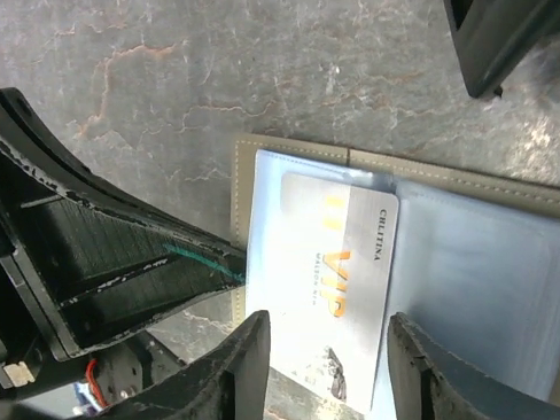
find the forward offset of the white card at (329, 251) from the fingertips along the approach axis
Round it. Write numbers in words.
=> three centimetres
